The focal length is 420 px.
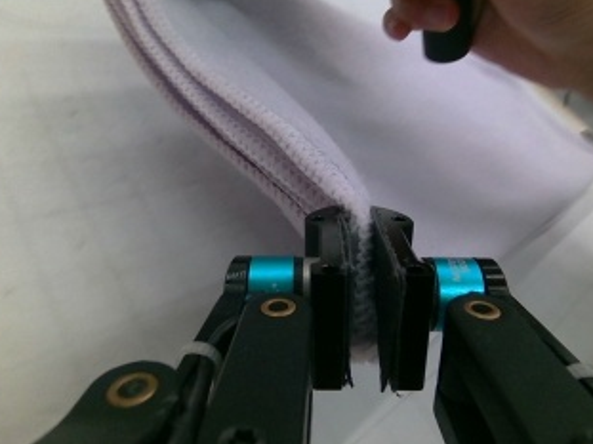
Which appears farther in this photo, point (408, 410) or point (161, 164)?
point (161, 164)

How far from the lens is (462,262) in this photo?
0.081 metres

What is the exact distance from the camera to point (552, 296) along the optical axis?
236 millimetres

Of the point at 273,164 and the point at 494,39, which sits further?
the point at 494,39

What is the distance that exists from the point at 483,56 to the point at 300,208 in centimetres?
17.6

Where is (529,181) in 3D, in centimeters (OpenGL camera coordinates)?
(17.9, 3.1, -30.9)

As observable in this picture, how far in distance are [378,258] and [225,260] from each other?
8.8 centimetres

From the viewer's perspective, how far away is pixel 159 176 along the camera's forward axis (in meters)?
0.176

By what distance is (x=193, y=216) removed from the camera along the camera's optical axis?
0.171 metres

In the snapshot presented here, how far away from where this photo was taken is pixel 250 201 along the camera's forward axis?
18.7cm

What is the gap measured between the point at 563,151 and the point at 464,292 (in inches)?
14.70

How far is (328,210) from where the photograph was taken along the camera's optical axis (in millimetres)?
92

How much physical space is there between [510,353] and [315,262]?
37 mm

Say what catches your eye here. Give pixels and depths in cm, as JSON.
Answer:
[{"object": "towel", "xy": [388, 117], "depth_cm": 27.6}]

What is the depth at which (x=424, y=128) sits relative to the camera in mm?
289

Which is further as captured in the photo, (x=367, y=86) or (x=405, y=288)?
(x=367, y=86)

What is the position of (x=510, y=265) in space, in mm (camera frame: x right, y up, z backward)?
(125, -26, -237)

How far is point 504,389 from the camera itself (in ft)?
0.172
